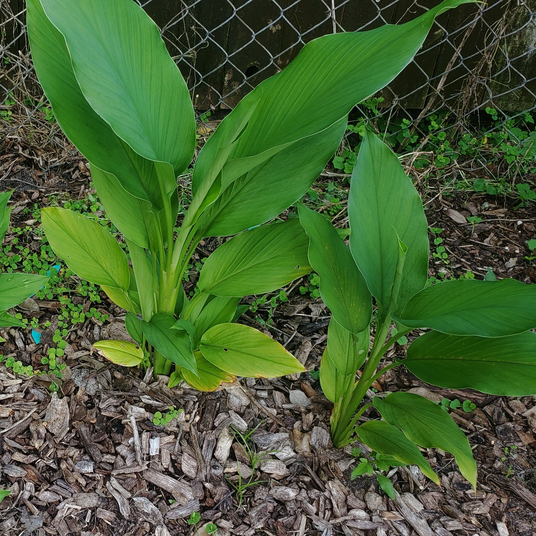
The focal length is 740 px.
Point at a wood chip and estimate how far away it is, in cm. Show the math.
Position in the image: (170, 486)
Edge pixels: (144, 471), (193, 499)
Apparent size = √((193 - 144)² + (499 - 471)²) = 56 px
Real size ≈ 8.2 cm
Depth = focal length × real size / apparent size = 740 × 8.2 / 56 = 108.4 cm
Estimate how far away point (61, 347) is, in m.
1.202
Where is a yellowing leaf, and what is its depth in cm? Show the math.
Position in the image: (120, 352)
Edge pixels: (93, 344), (142, 358)
Apparent size = √((142 - 93)² + (358 - 344)²) = 51 px
Real size ≈ 7.8 cm
Depth = focal length × real size / apparent size = 740 × 7.8 / 51 = 113.2 cm
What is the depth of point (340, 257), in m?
1.050
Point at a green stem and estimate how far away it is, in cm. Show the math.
Position in the image: (371, 363)
Edge pixels: (338, 447), (405, 246)
Apparent size = √((405 - 338)² + (447 - 246)²) = 212 px
Real size ≈ 30.6 cm
Depth = focal length × real size / apparent size = 740 × 30.6 / 212 = 106.8 cm
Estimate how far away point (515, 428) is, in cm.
120.4
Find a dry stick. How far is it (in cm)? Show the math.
Position in the image: (439, 85)
Edge pixels: (402, 148), (477, 17)
Apparent size = √((477 - 402)² + (148 - 17)²) = 151 px
Real size ≈ 34.2 cm
Depth = focal length × real size / apparent size = 740 × 34.2 / 151 = 167.6 cm
